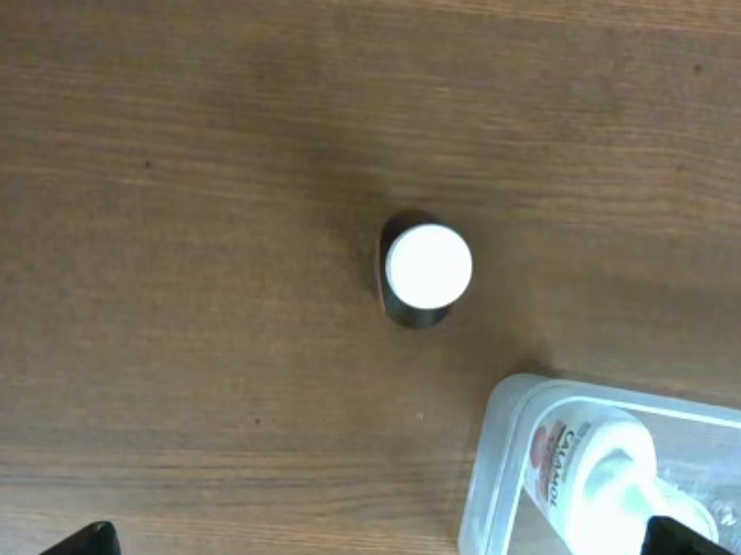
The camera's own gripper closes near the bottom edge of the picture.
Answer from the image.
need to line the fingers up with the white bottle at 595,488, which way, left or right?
right
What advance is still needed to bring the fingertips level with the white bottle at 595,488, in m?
0.111m
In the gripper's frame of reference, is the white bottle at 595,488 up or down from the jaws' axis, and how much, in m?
0.081m down
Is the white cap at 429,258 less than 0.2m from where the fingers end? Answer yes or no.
yes
